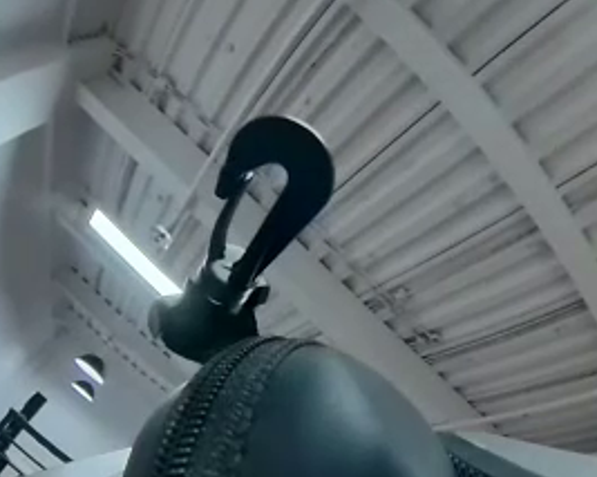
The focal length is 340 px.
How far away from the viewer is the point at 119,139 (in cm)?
212.4

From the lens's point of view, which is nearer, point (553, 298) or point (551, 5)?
point (551, 5)

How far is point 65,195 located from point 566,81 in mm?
4136

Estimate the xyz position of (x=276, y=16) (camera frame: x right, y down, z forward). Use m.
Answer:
(-0.131, -1.181, 1.640)

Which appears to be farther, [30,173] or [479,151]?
[30,173]

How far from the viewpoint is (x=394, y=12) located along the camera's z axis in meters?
1.16

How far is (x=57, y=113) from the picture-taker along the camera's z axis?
2048 mm

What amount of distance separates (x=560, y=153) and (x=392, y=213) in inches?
38.77

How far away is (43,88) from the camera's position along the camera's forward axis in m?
1.78

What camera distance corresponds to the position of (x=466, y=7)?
4.092 ft

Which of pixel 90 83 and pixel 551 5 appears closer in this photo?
pixel 551 5

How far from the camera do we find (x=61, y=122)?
2389 mm

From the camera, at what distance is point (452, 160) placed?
1.66 meters

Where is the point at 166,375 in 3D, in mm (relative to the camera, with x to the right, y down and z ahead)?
(-1927, 1941, 4488)

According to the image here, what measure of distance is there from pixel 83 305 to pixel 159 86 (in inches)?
140.03

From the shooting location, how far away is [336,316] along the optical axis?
2.31 metres

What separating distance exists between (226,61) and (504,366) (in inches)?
114.84

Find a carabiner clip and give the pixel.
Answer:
[262,204]
